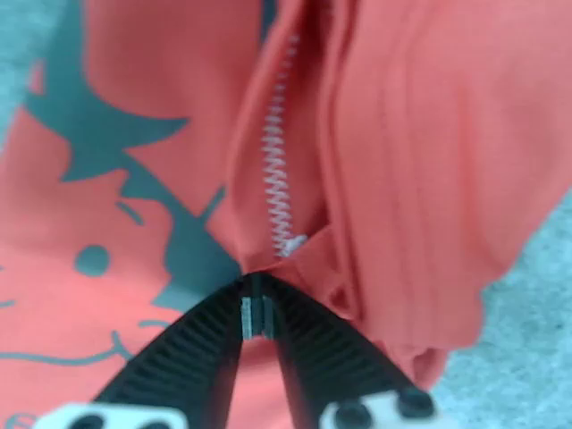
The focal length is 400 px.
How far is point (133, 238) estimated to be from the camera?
0.369ft

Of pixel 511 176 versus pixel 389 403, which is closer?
pixel 389 403

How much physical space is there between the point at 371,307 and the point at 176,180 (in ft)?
0.229

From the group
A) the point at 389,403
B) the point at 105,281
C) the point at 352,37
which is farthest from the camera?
the point at 105,281

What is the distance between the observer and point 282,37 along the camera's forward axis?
0.094 metres

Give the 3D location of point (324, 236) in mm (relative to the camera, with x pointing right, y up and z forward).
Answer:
(12, -6, 119)

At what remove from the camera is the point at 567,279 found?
0.136m

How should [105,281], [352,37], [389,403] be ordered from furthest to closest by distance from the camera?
[105,281] → [352,37] → [389,403]

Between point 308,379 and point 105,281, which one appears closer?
point 308,379

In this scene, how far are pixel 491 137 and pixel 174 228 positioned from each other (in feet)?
0.292

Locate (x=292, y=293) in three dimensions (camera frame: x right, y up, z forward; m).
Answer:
(0.002, -0.023, 0.118)

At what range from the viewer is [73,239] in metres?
0.110

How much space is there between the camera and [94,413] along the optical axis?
2.86 inches

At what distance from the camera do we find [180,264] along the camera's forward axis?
0.118 m

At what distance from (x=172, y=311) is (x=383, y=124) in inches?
3.25

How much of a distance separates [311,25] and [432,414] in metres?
0.086

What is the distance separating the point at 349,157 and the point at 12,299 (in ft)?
0.340

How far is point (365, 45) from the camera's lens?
97 millimetres

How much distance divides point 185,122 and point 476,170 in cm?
7.9

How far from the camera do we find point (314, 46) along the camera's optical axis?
0.320ft

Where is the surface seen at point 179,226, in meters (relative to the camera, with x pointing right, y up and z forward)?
(-0.029, -0.003, 0.113)

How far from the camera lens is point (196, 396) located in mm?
83
